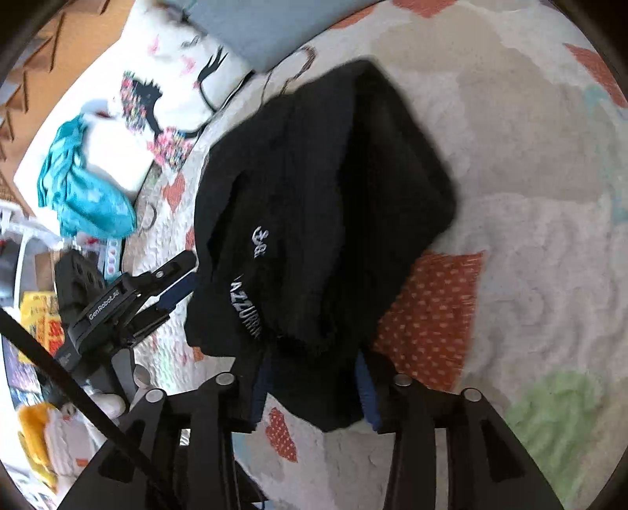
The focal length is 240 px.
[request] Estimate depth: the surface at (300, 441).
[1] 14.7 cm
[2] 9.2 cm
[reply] [1]
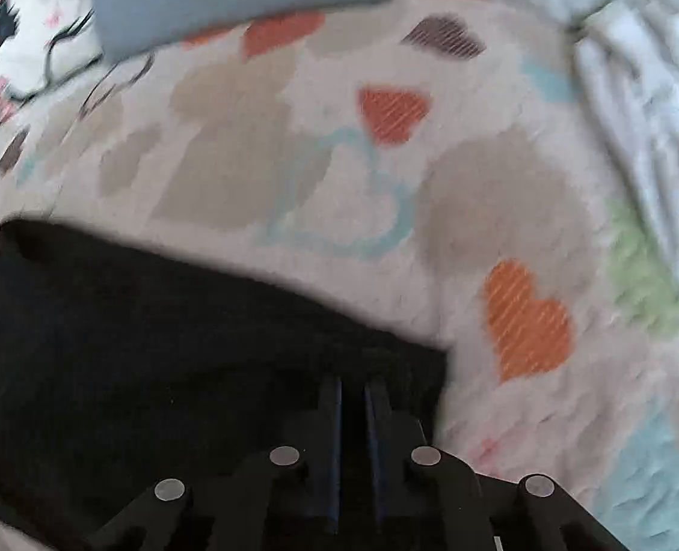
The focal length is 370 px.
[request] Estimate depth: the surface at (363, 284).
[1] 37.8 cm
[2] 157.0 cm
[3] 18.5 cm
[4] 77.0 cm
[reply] [3]
